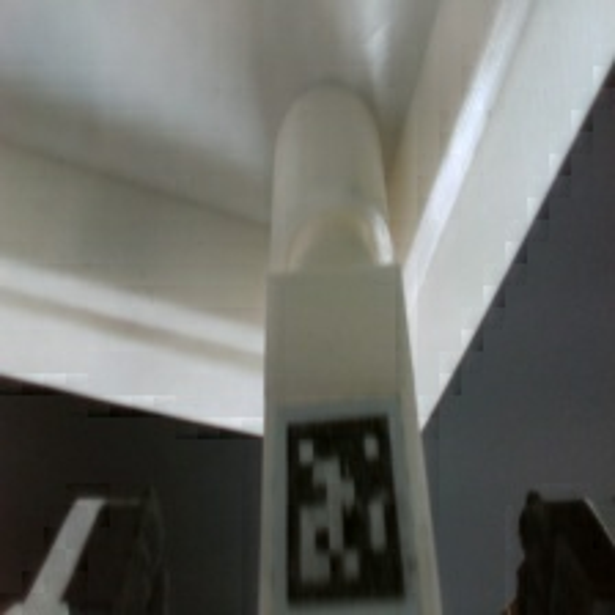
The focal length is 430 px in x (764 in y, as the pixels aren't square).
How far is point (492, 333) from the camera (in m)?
0.172
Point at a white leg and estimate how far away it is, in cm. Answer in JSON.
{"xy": [336, 303], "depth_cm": 9.6}
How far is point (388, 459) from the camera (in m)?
0.086
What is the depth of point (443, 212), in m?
0.107
